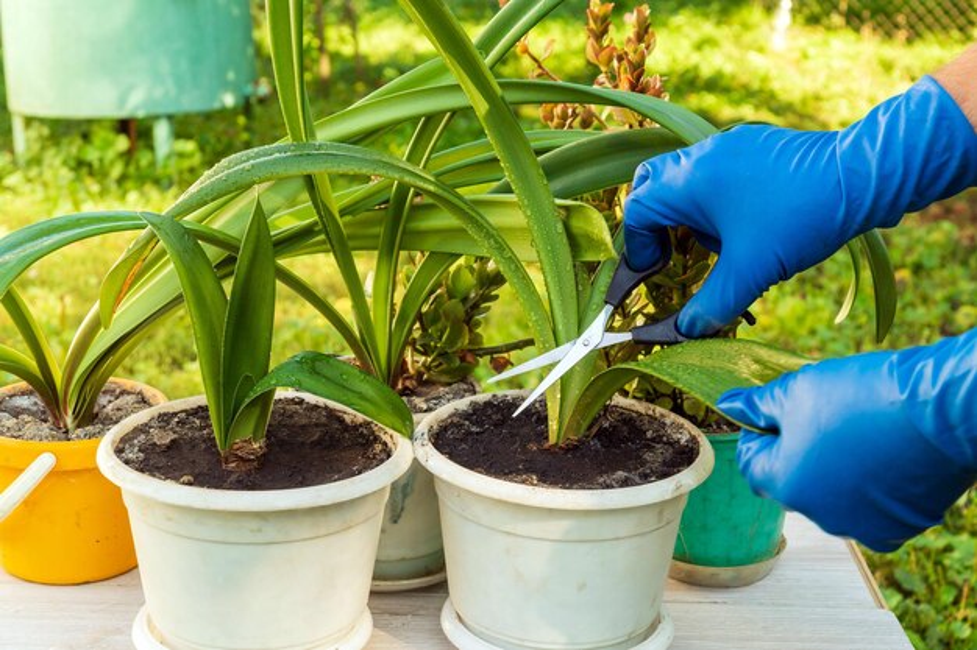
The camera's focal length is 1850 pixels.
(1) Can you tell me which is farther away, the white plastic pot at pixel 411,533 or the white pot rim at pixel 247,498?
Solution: The white plastic pot is further.
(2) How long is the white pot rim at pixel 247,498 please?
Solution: Probably 6.5 inches.
